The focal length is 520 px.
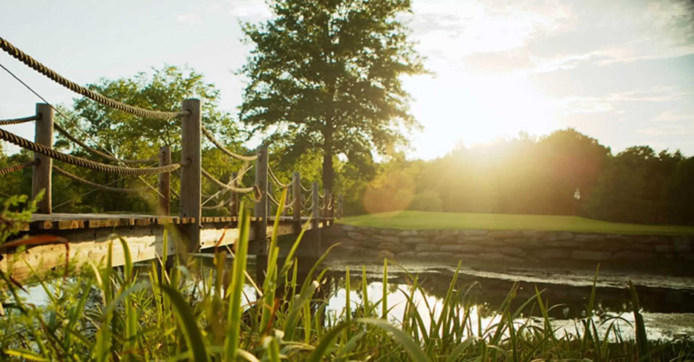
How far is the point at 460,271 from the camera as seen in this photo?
12148 millimetres

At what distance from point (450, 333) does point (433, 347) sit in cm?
23

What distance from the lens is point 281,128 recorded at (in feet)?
70.7

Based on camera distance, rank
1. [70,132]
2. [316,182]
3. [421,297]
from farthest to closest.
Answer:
[70,132] > [316,182] > [421,297]

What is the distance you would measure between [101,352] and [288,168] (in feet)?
65.9

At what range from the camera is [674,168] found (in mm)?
24875

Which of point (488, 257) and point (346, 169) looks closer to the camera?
point (488, 257)

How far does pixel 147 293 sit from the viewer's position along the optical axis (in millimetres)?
5332

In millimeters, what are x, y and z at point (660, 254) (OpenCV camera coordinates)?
(8255, 1926, 13789)

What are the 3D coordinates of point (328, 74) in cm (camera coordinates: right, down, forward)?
(-70, -412, 2028)

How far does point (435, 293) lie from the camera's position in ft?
29.9

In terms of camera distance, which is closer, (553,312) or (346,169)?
(553,312)

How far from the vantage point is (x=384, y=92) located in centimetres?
2062

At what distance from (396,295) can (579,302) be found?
3.05m

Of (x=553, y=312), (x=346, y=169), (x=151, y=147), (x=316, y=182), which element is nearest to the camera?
(x=553, y=312)

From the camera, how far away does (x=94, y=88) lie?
102 feet

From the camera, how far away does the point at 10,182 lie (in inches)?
686

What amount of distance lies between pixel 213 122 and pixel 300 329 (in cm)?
2278

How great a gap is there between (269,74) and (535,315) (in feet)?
52.2

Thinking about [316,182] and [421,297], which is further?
[316,182]

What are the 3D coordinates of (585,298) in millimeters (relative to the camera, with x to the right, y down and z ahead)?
(4159, 2056, 9125)

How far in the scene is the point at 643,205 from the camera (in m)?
22.0

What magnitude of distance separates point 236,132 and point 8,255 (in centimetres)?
2257
